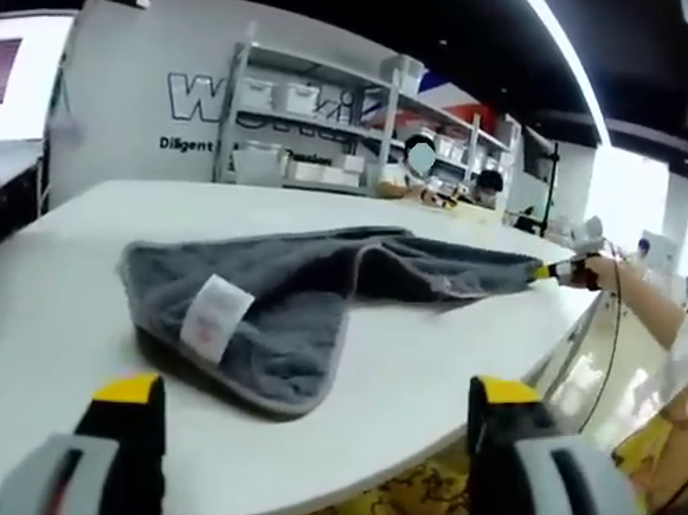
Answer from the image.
The image puts the surface at (257, 99) at a depth of 2.03m.
As the crow flies, the surface at (344, 72) to the surface at (552, 182) is 2.06m.
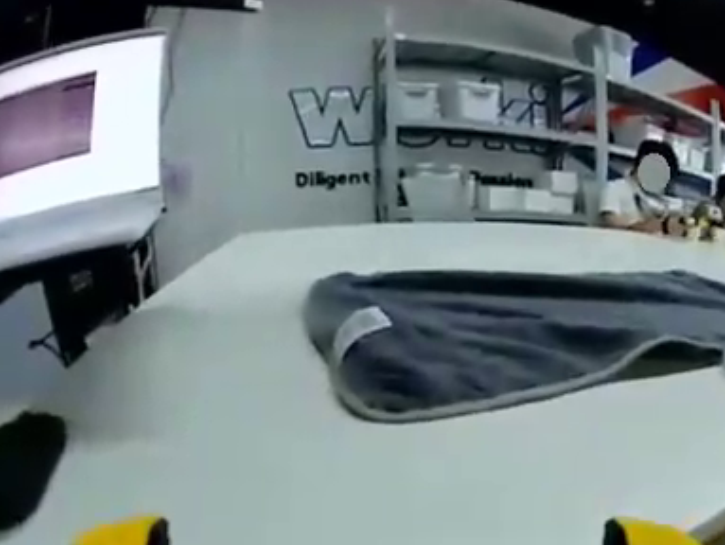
The image puts the surface at (559, 394) at a depth of 0.23m.
As the crow flies, the surface at (262, 525) to the surface at (459, 161) is 3.01m.
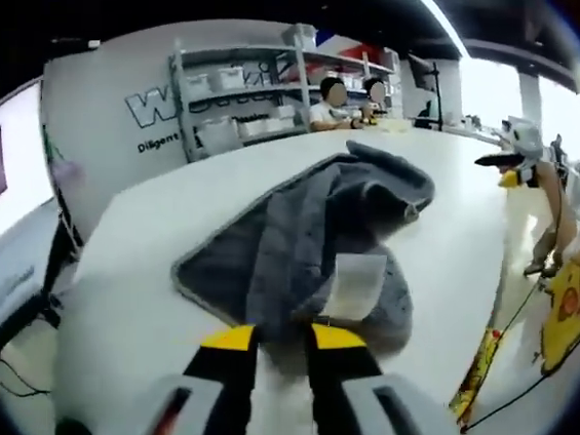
The image puts the surface at (237, 286) at a depth of 0.21m.
As the crow flies, the surface at (184, 146) to the surface at (442, 198) is 2.71m.
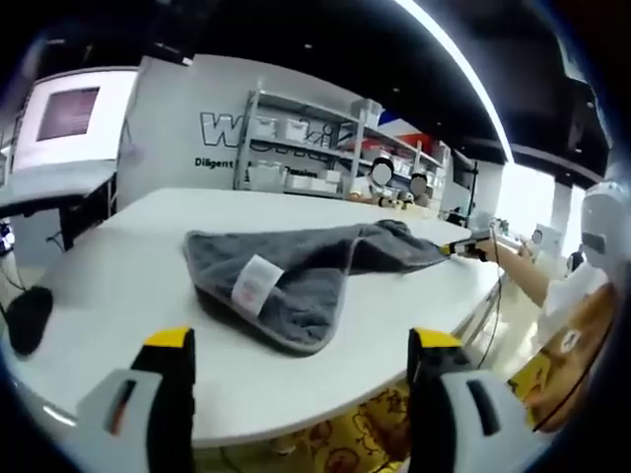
The image puts the surface at (448, 229) at a depth of 1.17m.
As the crow flies, the surface at (360, 340) to the surface at (401, 168) is 3.77m.
